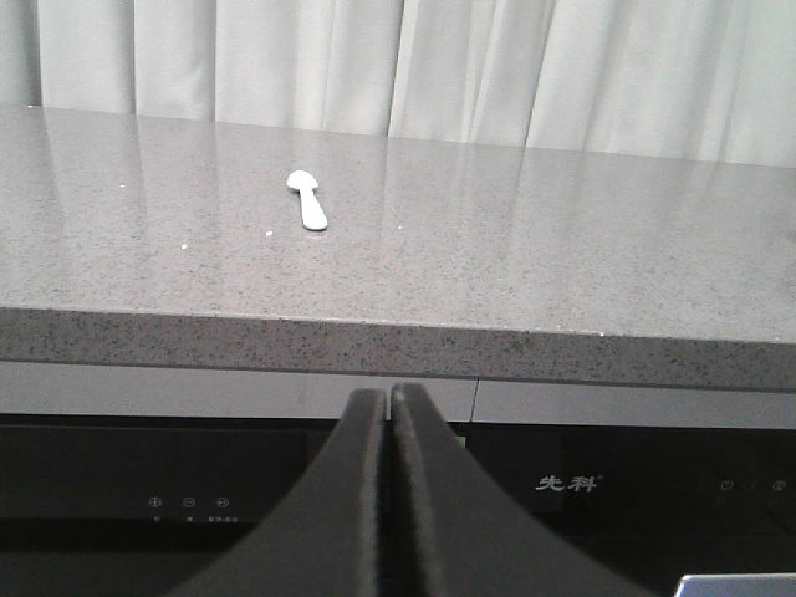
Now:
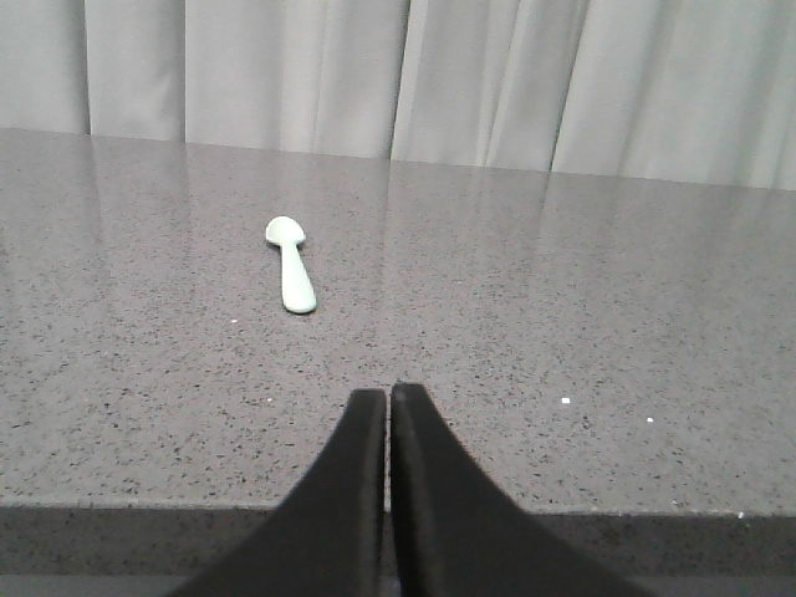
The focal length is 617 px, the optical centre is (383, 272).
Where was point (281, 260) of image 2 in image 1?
[300, 199]
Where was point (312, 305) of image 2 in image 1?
[325, 226]
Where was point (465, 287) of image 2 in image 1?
[439, 219]
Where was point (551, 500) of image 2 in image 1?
[478, 322]
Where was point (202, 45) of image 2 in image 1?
[230, 39]
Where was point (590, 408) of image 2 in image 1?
[516, 283]
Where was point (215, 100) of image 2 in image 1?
[241, 86]
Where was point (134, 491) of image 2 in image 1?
[217, 308]
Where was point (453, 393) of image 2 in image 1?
[422, 274]
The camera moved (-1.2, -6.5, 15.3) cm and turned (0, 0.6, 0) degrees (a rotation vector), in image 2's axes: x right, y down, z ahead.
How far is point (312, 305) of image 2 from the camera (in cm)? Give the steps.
Same point in image 1: (325, 226)
Lens distortion: small
Without the rotation = (325, 226) rotated by (0, -0.6, 0) degrees = (318, 226)
Shift in y = 226 - 305 = -79 px
Pixels from centre = 226 - 272 = -46 px
Depth = (focal length * move down - pixels from centre * move ahead) / shift = (617 * (-6.5) - (-46) * 15.3) / (-79) = (-4010.5 - (-703.8)) / (-79) = -3306.7 / (-79) = 41.9 cm
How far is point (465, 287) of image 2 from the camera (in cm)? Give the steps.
Same point in image 1: (439, 219)
Lens distortion: small
Without the rotation = (439, 219) rotated by (0, -0.6, 0) degrees = (432, 219)
Shift in y = 219 - 287 = -68 px
Pixels from centre = 219 - 272 = -53 px
Depth = (focal length * move down - pixels from centre * move ahead) / shift = (617 * (-6.5) - (-53) * 15.3) / (-68) = (-4010.5 - (-810.9)) / (-68) = -3199.6 / (-68) = 47.1 cm
